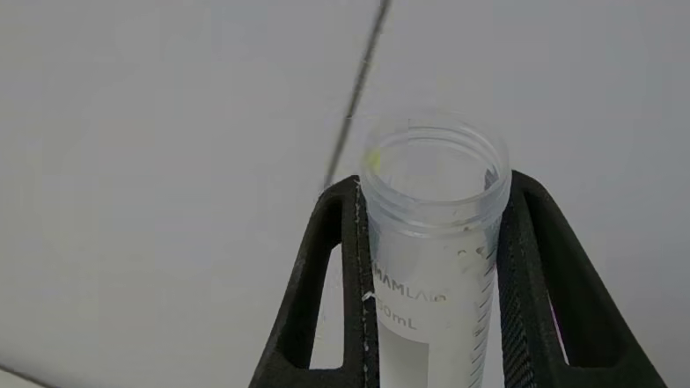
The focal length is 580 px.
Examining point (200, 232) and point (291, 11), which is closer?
point (291, 11)

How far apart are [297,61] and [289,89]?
16 mm

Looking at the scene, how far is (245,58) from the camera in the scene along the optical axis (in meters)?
0.320

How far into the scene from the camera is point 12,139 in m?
0.382

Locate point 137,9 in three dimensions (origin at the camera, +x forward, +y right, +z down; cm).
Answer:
(32.3, -11.2, -10.0)

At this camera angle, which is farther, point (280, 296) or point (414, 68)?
point (280, 296)

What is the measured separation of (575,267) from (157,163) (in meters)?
0.290

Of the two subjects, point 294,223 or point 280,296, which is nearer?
point 294,223

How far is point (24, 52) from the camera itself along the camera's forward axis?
1.155 feet

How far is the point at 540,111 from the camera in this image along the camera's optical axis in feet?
0.961

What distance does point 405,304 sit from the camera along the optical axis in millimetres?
164

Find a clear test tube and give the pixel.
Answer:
(433,271)

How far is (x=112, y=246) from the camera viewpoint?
0.401 m

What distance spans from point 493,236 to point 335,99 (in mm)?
181

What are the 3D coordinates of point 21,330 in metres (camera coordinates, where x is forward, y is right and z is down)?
(0.460, -0.252, 0.107)

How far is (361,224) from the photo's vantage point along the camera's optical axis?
15.6 cm

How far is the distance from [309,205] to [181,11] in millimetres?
128

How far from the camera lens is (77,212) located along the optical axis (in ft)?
1.296
